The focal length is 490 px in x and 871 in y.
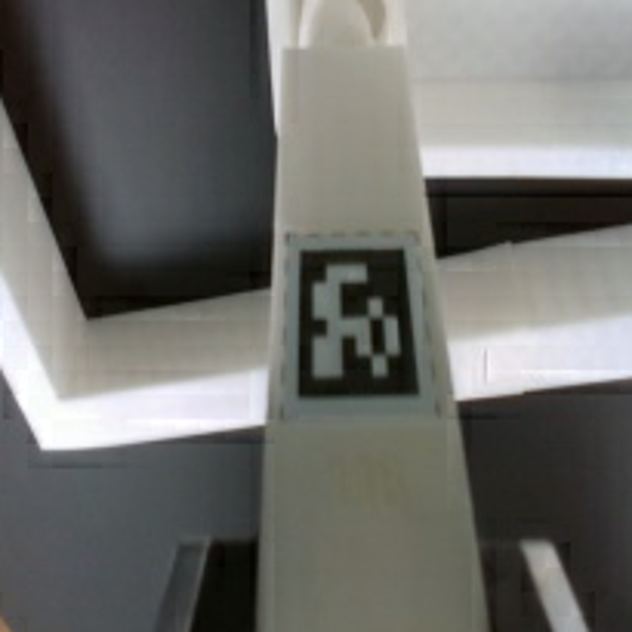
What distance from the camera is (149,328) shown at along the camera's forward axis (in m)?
0.237

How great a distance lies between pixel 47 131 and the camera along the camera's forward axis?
207mm

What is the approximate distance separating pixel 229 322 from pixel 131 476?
0.114 m

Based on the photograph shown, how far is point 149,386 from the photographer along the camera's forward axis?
0.719ft

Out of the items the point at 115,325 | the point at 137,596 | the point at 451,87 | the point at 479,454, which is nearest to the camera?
the point at 451,87

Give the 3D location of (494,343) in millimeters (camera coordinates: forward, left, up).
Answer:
(194, -72, -6)

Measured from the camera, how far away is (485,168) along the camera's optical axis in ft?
0.536

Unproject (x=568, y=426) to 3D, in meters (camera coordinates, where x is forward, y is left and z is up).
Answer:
(0.257, -0.134, -0.033)

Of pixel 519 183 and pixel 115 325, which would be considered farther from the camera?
pixel 115 325

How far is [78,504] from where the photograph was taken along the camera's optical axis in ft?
1.030

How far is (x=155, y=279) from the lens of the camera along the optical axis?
23.6 cm

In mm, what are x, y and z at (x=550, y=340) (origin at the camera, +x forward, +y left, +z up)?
(191, -93, -5)

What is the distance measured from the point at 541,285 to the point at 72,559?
1.027 feet

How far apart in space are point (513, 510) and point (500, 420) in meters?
0.048

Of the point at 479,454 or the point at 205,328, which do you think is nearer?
the point at 205,328

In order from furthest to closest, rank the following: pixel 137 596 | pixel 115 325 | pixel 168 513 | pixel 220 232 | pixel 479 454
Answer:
pixel 137 596 → pixel 168 513 → pixel 479 454 → pixel 115 325 → pixel 220 232

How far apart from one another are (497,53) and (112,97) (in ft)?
0.490

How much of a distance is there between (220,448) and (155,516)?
2.46 inches

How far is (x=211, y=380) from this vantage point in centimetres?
21.4

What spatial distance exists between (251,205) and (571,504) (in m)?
0.210

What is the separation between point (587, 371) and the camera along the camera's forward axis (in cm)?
19.5

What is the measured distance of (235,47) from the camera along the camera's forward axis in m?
0.186
